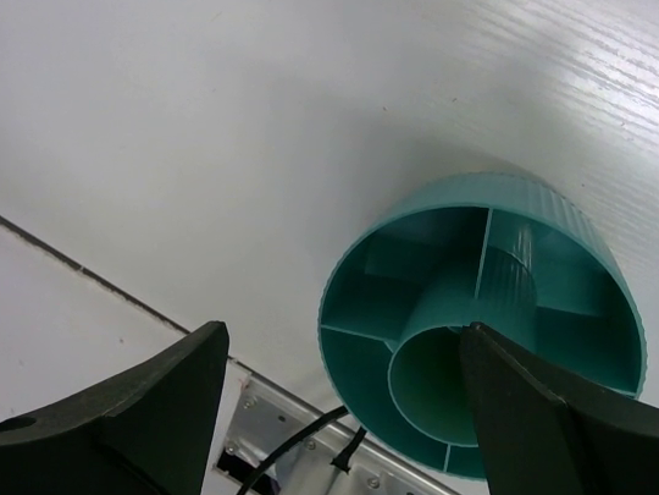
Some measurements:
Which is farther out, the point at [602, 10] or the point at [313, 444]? The point at [313, 444]
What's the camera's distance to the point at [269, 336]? Around 380mm
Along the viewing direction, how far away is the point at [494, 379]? Around 113mm
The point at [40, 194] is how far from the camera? Around 420mm
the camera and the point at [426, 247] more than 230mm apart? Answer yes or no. Yes
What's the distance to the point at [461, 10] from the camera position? Around 255mm
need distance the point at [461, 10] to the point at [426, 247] Around 130mm
